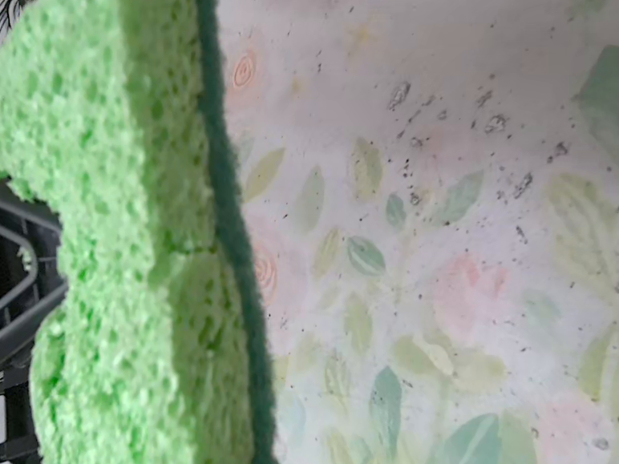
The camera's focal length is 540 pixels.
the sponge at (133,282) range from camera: 8 cm
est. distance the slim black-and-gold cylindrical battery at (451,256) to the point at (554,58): Not visible
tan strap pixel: No tan strap in this image
